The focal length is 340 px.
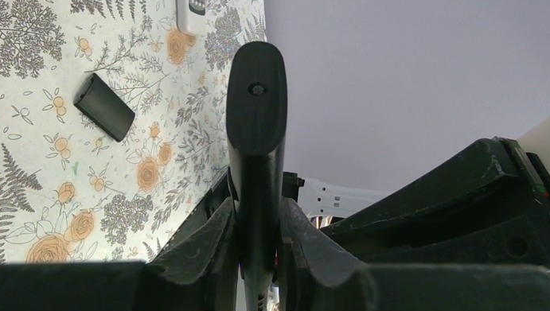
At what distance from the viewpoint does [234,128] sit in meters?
0.077

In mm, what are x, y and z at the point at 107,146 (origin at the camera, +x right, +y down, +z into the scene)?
(-172, -9, 347)

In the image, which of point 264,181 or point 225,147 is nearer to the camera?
point 264,181

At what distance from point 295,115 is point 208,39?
1.303ft

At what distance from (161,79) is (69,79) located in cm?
13.5

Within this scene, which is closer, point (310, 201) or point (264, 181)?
point (264, 181)

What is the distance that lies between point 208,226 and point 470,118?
810mm

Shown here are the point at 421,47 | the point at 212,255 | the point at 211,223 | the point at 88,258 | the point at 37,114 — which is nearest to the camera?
the point at 212,255

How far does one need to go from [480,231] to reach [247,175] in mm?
113

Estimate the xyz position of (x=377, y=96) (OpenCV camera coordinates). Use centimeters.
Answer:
(23.9, -13.7, 80.4)

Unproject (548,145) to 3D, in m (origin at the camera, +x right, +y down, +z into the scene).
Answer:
(0.119, -0.004, 0.150)

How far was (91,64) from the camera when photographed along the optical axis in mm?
319

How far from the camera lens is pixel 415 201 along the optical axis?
0.165m

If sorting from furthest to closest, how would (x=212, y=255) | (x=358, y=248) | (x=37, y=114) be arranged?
(x=37, y=114), (x=358, y=248), (x=212, y=255)

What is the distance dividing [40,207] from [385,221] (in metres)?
0.275

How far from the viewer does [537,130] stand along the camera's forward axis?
6.22 inches

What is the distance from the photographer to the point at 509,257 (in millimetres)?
131

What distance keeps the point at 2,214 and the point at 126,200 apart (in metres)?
0.136

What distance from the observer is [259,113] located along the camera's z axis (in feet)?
0.258

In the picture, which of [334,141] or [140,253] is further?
[334,141]

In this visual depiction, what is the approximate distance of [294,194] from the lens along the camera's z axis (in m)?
0.585

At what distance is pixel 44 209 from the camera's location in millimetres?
284

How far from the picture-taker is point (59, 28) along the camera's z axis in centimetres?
28.5
